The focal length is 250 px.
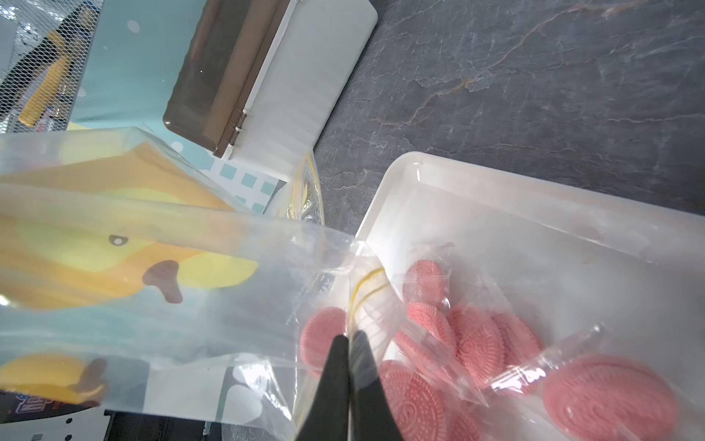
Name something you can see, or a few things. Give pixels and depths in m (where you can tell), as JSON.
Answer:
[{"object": "white tray", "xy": [496, 214], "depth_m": 0.184}, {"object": "ziploc bag", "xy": [153, 267]}, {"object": "pink cookies", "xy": [476, 344], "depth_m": 0.145}]

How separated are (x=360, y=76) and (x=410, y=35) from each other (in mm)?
99

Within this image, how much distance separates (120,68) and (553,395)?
65.9cm

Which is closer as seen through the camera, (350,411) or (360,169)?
(350,411)

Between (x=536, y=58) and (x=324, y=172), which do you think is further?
(x=324, y=172)

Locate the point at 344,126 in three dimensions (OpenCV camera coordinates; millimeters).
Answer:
(-2, -131, 403)

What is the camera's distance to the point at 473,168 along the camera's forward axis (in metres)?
0.186

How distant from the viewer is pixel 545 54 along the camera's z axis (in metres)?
0.196

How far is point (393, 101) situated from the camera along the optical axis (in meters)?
0.326

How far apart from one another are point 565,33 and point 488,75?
0.055 m

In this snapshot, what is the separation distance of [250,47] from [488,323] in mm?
417

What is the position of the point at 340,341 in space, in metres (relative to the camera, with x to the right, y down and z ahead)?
(-0.002, 0.042, 0.087)

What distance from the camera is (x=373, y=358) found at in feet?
0.266

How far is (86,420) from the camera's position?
1.076ft

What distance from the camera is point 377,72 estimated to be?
377 millimetres

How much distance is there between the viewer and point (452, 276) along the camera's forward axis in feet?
0.637

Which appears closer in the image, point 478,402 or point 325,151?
point 478,402

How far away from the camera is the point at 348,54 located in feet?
1.347
